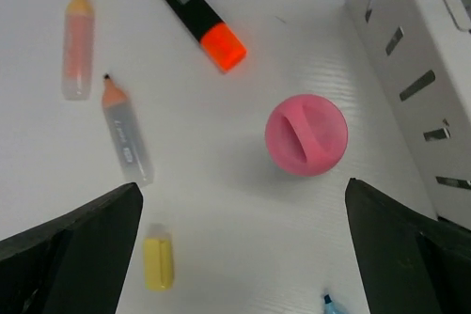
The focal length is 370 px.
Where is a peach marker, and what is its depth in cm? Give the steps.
Position in the image: (79, 11)
Opposite edges: (64, 41), (92, 43)
Size in the image = √((92 − 64)² + (43 − 41)²) = 28 px
Physical size ≈ 2.5 cm
Depth = focal length × physical size ÷ size in the image = 370 × 2.5 ÷ 28 = 33.0 cm
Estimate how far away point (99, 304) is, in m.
0.11
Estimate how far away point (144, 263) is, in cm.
30.3
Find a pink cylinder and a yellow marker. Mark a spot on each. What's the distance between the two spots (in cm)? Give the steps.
Pink cylinder: at (306, 129), depth ≈ 17.7 cm
Yellow marker: at (158, 263), depth ≈ 30.0 cm
Gap in the image plane ≈ 14.7 cm
Depth gap = 30.0 − 17.7 = 12.3 cm
Distance = √(gap in the image plane² + depth gap²) = √(14.7² + 12.3²) = 19.2 cm
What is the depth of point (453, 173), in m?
0.22
